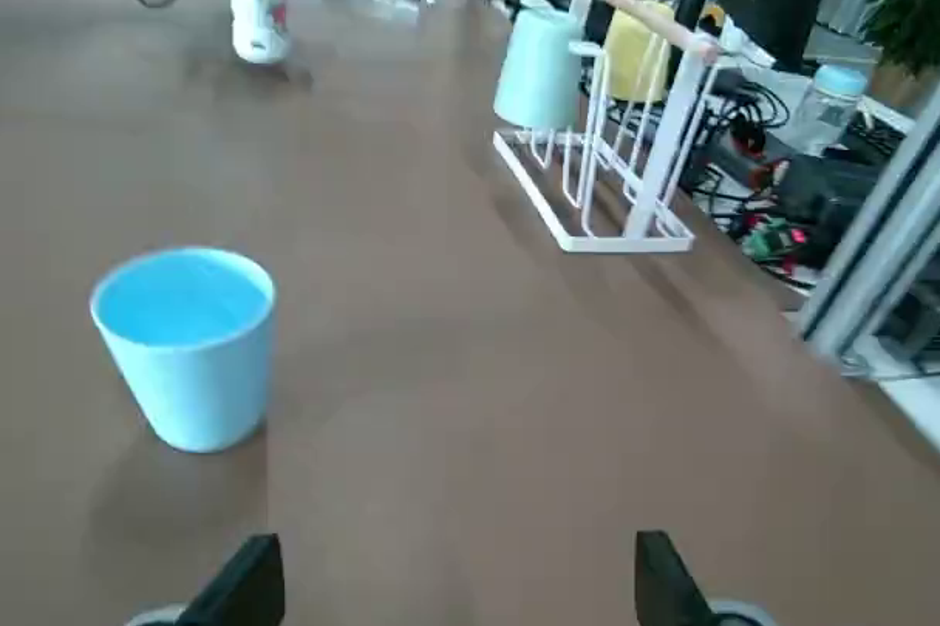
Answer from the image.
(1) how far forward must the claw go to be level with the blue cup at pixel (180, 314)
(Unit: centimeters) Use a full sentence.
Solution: The forward distance from the fingertips along the gripper's axis to the blue cup at pixel (180, 314) is 16.4 centimeters.
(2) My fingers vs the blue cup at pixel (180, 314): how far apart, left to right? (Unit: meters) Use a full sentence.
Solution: Seen from the wrist camera, the blue cup at pixel (180, 314) is offset from the fingertips by 0.159 meters to the left.
